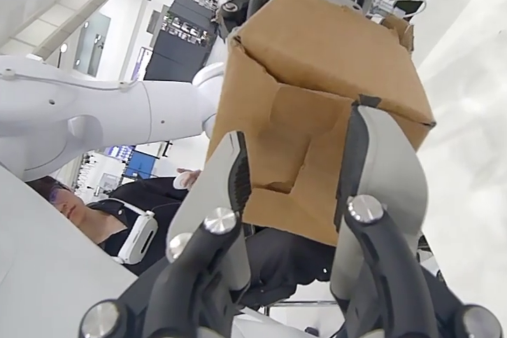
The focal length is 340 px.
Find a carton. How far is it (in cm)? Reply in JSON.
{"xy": [306, 57], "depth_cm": 13.1}
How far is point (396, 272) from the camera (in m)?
0.071
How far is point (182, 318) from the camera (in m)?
0.065
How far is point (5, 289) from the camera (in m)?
0.221
